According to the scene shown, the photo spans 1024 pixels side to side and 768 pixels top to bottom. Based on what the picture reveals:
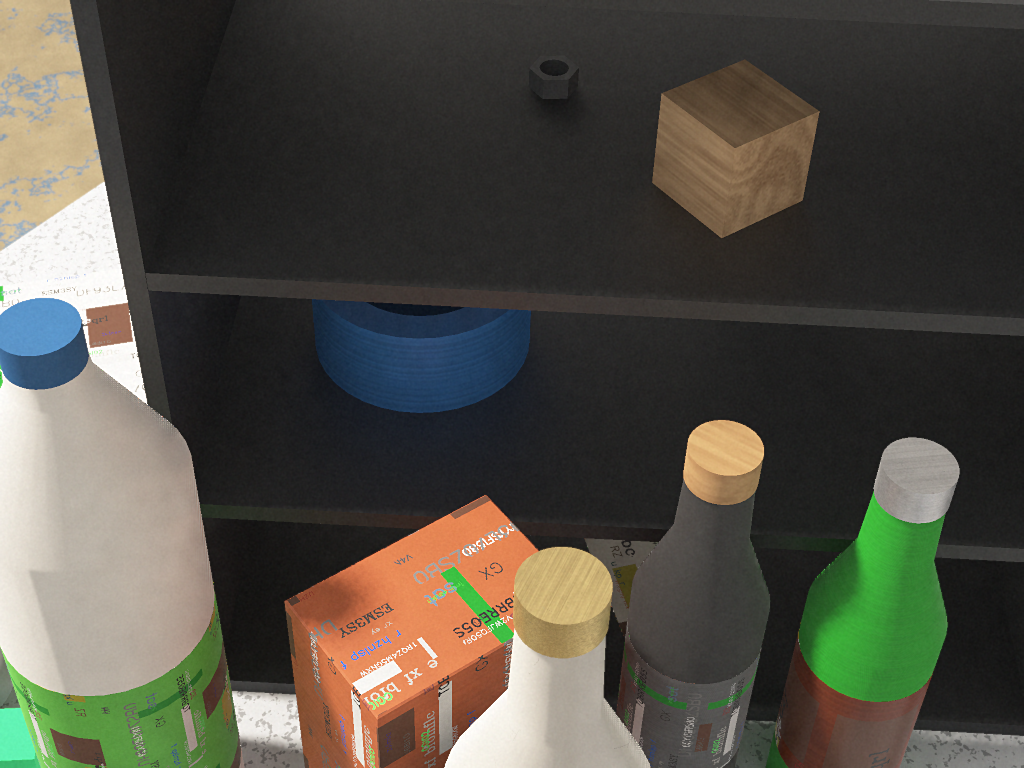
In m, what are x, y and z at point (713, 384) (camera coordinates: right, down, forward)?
(0.098, 0.000, 0.777)

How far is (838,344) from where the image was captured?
0.799 m

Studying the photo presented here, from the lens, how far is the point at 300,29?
0.747 m

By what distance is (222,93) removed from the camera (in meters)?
0.708

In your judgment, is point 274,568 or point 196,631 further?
point 274,568

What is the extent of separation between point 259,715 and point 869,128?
0.411 metres

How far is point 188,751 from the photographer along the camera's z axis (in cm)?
67.8

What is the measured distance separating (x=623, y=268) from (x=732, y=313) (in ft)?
0.152

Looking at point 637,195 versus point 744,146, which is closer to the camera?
point 744,146

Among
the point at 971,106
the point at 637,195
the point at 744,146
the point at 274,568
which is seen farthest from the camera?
the point at 274,568

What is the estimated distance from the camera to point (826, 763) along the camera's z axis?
72.0 centimetres

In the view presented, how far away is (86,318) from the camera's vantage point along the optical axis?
90.9 cm

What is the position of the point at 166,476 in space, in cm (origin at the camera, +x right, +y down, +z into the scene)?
(-12.8, 3.4, 59.1)

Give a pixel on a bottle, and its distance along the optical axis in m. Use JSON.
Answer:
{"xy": [699, 611], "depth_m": 0.662}

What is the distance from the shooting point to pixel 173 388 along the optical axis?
2.222 ft

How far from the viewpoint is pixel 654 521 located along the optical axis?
2.340ft

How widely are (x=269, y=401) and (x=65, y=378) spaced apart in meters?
0.214

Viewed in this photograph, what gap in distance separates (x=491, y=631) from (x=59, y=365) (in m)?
0.194
